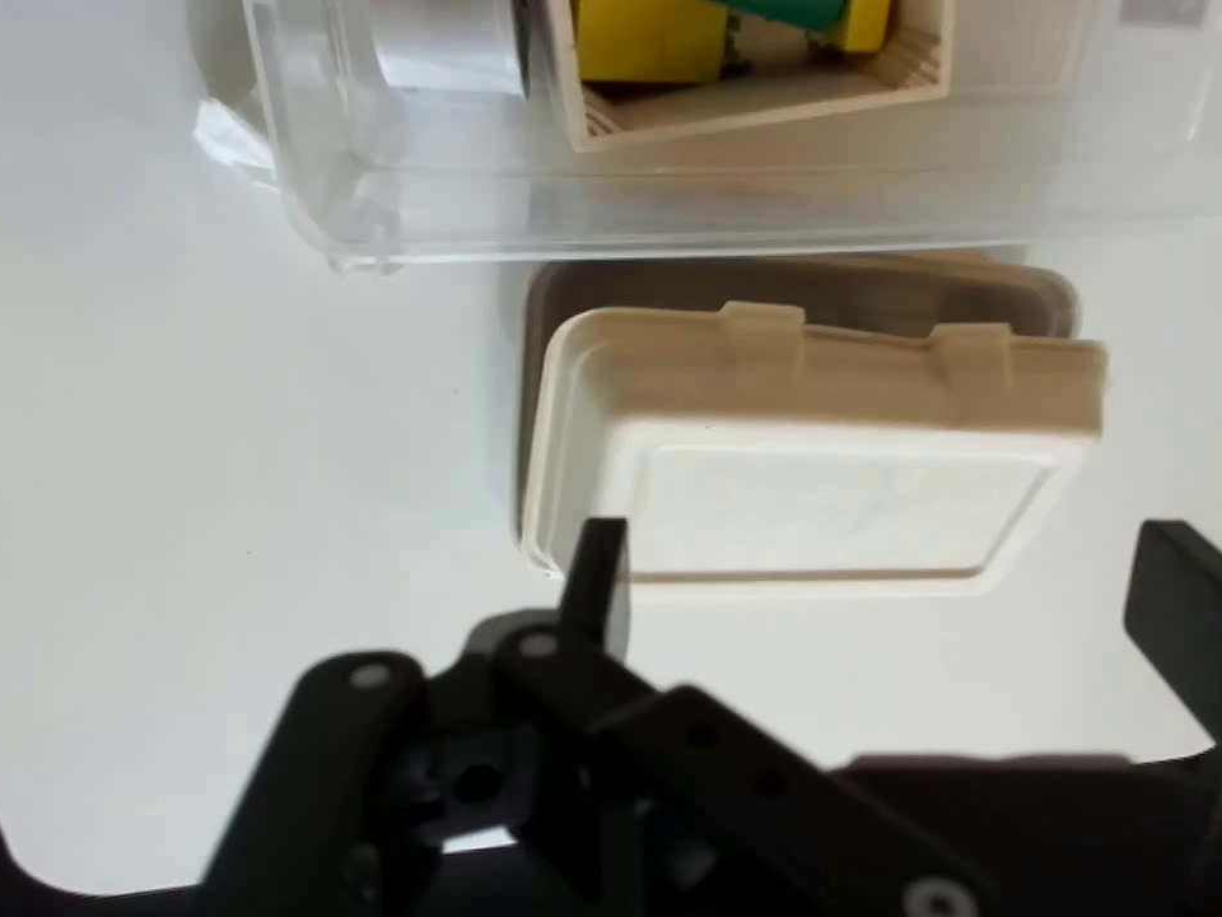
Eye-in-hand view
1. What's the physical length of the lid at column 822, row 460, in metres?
0.209
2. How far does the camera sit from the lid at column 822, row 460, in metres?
0.341
